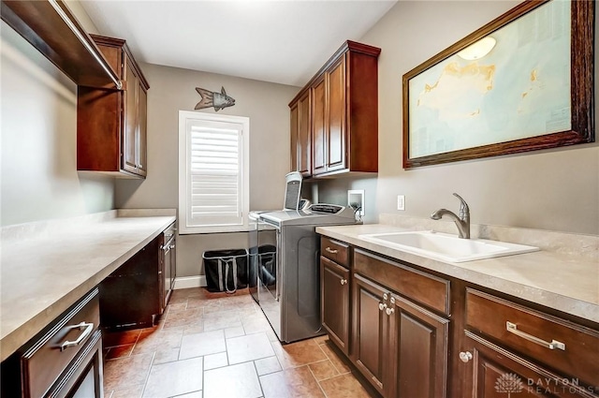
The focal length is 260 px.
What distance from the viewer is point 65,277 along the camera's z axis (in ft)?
2.72

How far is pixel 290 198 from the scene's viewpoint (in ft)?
9.09

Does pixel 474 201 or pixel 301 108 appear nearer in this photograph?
pixel 474 201

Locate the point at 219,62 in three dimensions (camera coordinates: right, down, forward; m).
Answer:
(-0.94, -1.61, 3.02)

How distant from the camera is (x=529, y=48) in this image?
1.22m

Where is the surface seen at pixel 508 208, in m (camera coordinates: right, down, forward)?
(1.07, 0.05, 1.31)

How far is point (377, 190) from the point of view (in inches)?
90.4

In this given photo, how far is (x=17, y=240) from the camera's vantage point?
56.3 inches

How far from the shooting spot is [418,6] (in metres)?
1.86

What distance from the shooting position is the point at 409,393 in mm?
1166

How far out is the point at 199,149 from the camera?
3.23m

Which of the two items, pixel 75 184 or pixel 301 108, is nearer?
pixel 75 184

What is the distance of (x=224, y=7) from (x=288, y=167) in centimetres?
193

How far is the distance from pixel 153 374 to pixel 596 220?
8.02ft

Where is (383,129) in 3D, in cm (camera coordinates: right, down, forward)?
(72, -60, 222)

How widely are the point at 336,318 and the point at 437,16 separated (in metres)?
2.17

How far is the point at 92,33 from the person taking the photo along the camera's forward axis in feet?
7.64

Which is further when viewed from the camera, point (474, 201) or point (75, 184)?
point (75, 184)

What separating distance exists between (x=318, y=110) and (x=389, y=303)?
6.62ft

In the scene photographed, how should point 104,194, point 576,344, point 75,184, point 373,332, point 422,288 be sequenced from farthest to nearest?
point 104,194 > point 75,184 > point 373,332 > point 422,288 > point 576,344

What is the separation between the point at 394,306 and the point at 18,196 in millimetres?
2139

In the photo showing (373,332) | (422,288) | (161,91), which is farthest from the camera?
(161,91)

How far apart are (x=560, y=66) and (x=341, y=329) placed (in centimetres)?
179
